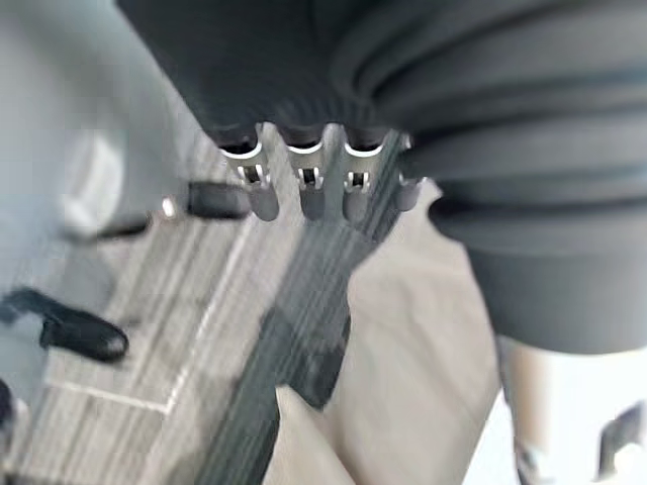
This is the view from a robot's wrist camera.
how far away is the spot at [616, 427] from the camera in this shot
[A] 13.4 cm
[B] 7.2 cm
[B] 7.2 cm
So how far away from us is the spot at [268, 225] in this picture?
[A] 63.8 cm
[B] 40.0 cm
[A] 63.8 cm
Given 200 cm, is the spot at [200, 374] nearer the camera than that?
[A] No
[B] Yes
[B] Yes
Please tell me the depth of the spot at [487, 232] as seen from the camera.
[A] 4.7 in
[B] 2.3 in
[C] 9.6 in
[B] 2.3 in
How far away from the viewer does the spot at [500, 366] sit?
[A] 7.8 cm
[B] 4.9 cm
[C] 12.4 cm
[A] 7.8 cm
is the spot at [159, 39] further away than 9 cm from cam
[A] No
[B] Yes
[A] No
